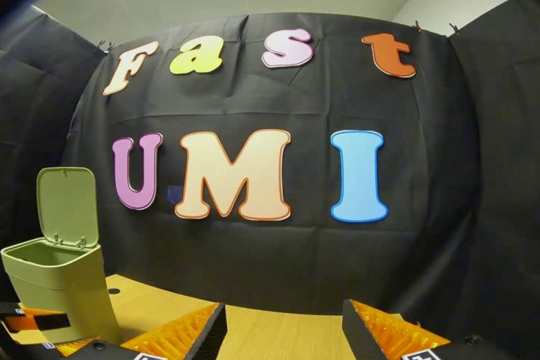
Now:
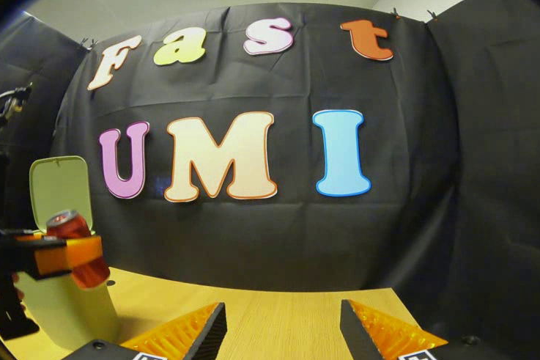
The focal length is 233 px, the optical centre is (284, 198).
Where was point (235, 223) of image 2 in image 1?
[246, 244]
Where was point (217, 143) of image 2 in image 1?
[231, 160]
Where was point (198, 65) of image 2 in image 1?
[215, 76]
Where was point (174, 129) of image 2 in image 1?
[188, 143]
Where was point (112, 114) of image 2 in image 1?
[126, 122]
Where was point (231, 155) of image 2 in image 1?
[245, 173]
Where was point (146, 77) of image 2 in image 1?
[161, 86]
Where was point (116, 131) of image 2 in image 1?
[129, 140]
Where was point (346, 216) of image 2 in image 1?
[359, 243]
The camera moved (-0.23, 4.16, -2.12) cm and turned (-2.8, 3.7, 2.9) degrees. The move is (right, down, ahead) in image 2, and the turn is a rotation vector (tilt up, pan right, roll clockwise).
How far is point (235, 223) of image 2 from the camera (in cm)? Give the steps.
In image 1: (246, 244)
Lens distortion: too large to triangulate
Estimated depth ≈ 70.6 cm
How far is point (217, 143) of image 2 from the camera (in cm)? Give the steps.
In image 1: (231, 160)
Lens distortion: too large to triangulate
Estimated depth ≈ 70.6 cm
